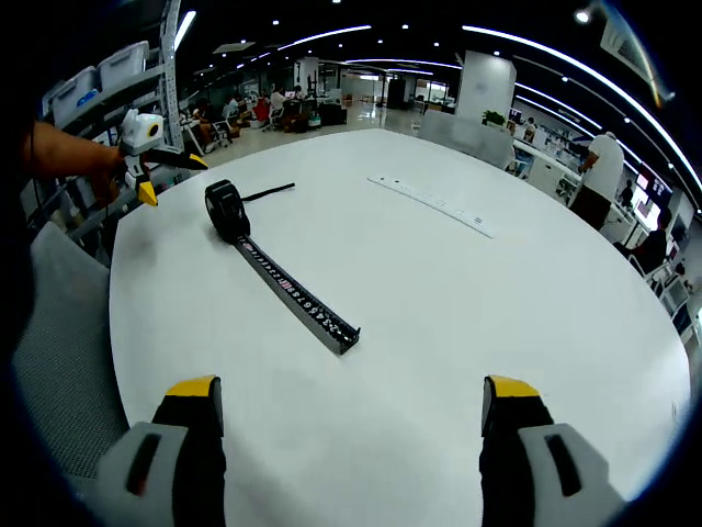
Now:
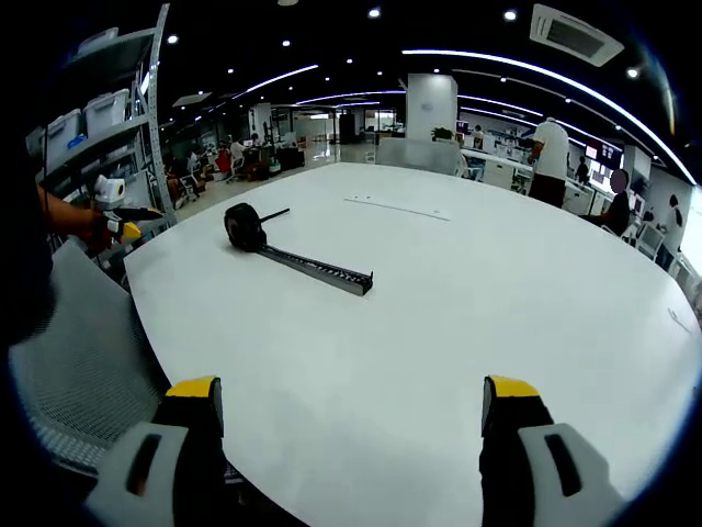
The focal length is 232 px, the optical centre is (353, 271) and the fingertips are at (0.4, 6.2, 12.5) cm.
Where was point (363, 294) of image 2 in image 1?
[343, 349]
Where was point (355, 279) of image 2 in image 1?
[336, 329]
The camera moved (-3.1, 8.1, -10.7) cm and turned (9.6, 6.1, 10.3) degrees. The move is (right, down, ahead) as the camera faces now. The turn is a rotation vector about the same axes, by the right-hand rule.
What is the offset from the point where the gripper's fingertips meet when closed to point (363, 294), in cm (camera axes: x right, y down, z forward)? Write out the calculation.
Same point in image 1: (343, 349)
Lens distortion: small
Corrected for the turn = (343, 349) rotated by (-9.6, -6.1, -10.3) degrees = (335, 399)
Shift in y = 399 - 294 = 105 px
Pixels from centre = 399 - 271 = 128 px
Depth = (focal length * move down - pixels from centre * move ahead) / shift = (232 * 8.1 - 128 * (-10.7)) / 105 = (1879.2 - (-1369.6)) / 105 = 3248.8 / 105 = 30.9 cm
Right of the camera = (x - centre x) * depth / focal length = (363 - 353) * 30.9 / 232 = 1.3 cm
Down from the camera = (y - centre y) * depth / focal length = (294 - 271) * 30.9 / 232 = 3.1 cm
Offset = (right, down, depth) - fingertips = (1.3, 3.1, 30.9) - (0.4, 6.2, 12.5) = (0.9, -3.1, 18.4) cm
Between the fingers? no
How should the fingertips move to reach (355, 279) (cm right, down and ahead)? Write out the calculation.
Same point in image 1: (336, 329)
Lens distortion: small
Corrected for the turn = (336, 329) rotated by (-9.6, -6.1, -10.3) degrees = (324, 378)
Shift in y = 378 - 279 = 99 px
Pixels from centre = 378 - 271 = 107 px
Depth = (focal length * move down - pixels from centre * move ahead) / shift = (232 * 8.1 - 107 * (-10.7)) / 99 = (1879.2 - (-1144.9)) / 99 = 3024.1 / 99 = 30.5 cm
Right of the camera = (x - centre x) * depth / focal length = (355 - 353) * 30.5 / 232 = 0.3 cm
Down from the camera = (y - centre y) * depth / focal length = (279 - 271) * 30.5 / 232 = 1.1 cm
Offset = (right, down, depth) - fingertips = (0.3, 1.1, 30.5) - (0.4, 6.2, 12.5) = (-0.1, -5.1, 18.0) cm
Between the fingers? no
